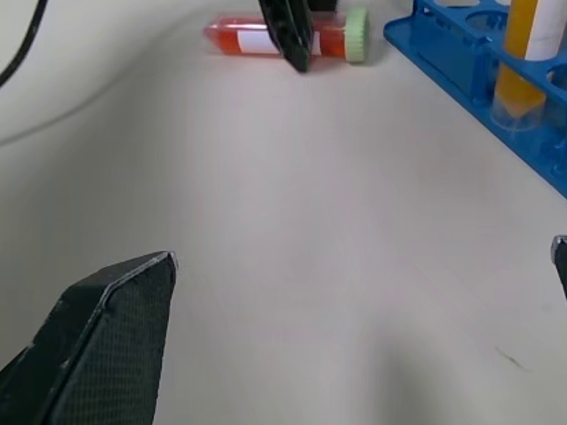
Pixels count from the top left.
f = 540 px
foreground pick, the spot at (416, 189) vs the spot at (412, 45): The spot at (416, 189).
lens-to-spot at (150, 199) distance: 26.4 cm.
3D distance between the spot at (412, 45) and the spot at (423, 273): 19.5 cm.
